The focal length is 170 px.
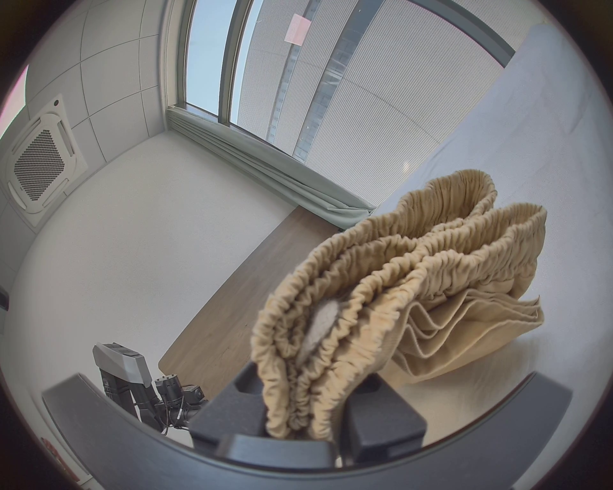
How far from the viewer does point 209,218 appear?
1096 millimetres

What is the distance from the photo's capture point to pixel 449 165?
413 mm

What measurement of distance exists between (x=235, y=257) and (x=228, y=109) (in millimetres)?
1362

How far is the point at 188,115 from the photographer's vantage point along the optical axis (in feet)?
3.846

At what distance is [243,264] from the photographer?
0.986 metres

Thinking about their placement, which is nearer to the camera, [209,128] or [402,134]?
[402,134]

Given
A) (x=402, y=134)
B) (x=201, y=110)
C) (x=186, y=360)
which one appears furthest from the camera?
(x=201, y=110)

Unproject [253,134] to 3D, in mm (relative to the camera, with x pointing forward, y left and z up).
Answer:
(1231, 446, 965)

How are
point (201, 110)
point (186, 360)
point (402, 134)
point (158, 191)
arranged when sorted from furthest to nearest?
1. point (201, 110)
2. point (158, 191)
3. point (402, 134)
4. point (186, 360)

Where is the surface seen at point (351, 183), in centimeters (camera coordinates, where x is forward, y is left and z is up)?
(111.0, -32.9, 44.2)

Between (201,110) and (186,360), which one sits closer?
(186,360)

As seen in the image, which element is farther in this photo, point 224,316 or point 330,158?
point 330,158

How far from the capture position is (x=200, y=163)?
4.277 ft

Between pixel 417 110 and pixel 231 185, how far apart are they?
1422mm

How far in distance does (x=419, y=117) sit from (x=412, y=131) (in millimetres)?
94

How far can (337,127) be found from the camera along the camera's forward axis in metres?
0.920

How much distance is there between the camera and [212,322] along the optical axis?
774mm

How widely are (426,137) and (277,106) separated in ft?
3.327

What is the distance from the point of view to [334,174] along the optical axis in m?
1.130

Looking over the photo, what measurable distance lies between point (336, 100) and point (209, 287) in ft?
4.475

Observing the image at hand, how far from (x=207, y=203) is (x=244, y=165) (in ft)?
1.455

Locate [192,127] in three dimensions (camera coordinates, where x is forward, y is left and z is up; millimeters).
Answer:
(1247, 1137, 1192)

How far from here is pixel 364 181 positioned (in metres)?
1.057
